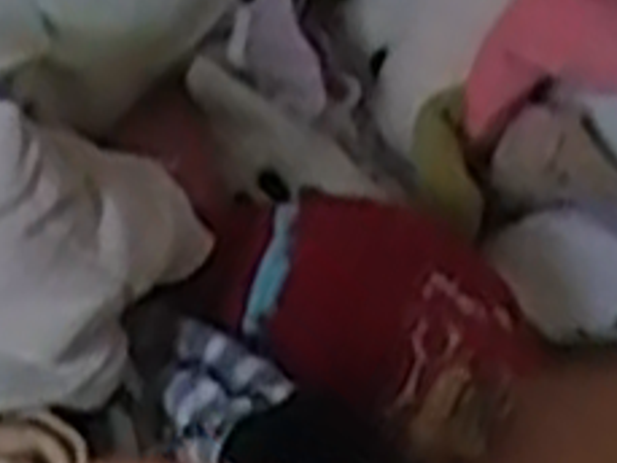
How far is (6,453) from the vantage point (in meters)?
0.421

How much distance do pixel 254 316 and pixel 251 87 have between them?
0.300ft

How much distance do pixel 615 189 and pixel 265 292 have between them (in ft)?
0.487

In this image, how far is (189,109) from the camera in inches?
21.45

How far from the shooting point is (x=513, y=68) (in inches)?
22.42

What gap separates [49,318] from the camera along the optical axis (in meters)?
0.409

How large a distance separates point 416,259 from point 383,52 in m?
0.138

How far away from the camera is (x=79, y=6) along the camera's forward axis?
520 millimetres

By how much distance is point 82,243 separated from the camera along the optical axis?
0.417 meters

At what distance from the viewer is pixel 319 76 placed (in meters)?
0.537

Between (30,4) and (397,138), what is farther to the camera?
(397,138)

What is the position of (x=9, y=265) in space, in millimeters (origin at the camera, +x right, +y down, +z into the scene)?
(-67, 8, 402)

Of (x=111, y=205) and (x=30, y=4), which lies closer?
(x=111, y=205)

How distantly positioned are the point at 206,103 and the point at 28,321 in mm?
156

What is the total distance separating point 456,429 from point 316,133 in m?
0.113

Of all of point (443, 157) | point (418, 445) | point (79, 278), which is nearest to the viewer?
point (79, 278)

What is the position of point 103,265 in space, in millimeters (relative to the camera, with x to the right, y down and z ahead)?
(-48, 8, 419)

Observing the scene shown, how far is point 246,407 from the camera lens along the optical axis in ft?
1.523

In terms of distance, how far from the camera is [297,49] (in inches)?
21.18

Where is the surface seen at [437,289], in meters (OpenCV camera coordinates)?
(0.034, 0.015, 0.469)

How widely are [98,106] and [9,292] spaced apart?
13.7cm

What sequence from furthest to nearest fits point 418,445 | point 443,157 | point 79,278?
point 443,157 > point 418,445 > point 79,278
